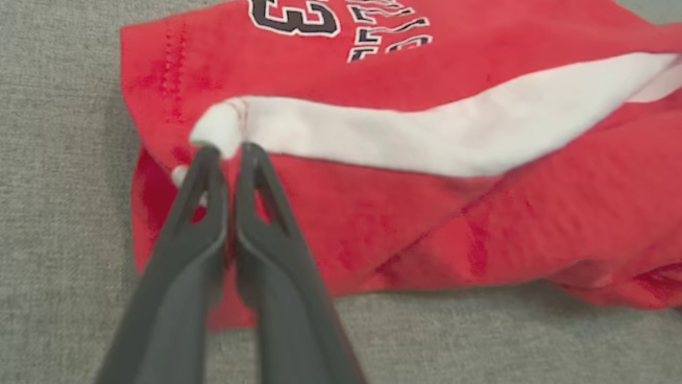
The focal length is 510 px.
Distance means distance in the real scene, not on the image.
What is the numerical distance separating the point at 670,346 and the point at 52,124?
0.723 ft

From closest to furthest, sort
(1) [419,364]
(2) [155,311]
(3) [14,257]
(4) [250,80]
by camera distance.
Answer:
(2) [155,311] < (3) [14,257] < (4) [250,80] < (1) [419,364]

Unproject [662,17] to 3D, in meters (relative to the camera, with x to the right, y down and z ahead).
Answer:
(0.194, -0.108, 0.351)

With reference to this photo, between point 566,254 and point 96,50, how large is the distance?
0.496ft

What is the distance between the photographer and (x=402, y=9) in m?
0.184

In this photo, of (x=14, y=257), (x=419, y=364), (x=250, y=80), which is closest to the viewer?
(x=14, y=257)

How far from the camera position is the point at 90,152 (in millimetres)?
138

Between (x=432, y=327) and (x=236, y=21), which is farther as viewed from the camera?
(x=432, y=327)

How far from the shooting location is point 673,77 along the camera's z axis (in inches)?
7.51

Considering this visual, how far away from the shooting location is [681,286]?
0.179m

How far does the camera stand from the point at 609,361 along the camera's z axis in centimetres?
19.4

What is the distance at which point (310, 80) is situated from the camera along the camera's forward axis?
143 millimetres

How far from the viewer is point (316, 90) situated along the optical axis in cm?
13.9

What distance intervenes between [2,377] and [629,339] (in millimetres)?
195

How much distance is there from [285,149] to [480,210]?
0.223 ft

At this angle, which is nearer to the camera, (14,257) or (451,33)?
(14,257)

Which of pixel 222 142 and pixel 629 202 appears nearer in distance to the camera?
pixel 222 142

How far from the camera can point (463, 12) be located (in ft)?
0.636

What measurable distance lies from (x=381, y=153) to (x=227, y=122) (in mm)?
38

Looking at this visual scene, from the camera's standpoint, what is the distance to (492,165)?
0.135m

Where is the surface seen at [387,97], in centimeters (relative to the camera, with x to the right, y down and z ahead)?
(1.2, -2.5, 14.1)

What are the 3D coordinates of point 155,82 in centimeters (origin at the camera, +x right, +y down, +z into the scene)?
(-4.8, -2.9, 12.7)
